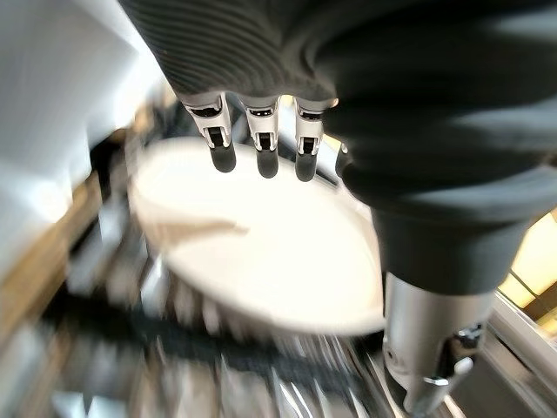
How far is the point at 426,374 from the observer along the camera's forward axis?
8.5cm

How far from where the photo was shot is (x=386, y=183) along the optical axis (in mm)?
62

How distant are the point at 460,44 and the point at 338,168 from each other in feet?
0.140

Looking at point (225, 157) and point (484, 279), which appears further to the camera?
point (225, 157)

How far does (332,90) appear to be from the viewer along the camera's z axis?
0.063 metres

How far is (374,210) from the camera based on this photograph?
0.229 ft

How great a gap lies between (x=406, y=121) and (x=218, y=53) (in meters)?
0.050

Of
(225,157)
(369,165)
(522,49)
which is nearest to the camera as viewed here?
(522,49)

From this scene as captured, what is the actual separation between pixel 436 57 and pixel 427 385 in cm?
9.1

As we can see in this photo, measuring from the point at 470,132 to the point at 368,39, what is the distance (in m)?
0.025

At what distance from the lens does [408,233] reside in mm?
66

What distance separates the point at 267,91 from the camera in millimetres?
85

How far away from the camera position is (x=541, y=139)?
0.049 metres

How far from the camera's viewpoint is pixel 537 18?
3.9 cm

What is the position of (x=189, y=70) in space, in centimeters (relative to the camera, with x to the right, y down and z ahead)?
(-2.8, -4.5, 7.9)

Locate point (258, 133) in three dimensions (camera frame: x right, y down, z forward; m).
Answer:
(-0.015, -0.052, 0.155)

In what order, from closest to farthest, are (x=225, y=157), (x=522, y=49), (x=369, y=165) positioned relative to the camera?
(x=522, y=49), (x=369, y=165), (x=225, y=157)

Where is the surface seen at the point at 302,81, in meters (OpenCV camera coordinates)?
(0.005, -0.040, 0.076)

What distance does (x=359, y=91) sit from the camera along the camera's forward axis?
0.188ft

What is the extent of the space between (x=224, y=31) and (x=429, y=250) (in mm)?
70

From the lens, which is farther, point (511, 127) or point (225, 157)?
point (225, 157)

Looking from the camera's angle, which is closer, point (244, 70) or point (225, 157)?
point (244, 70)
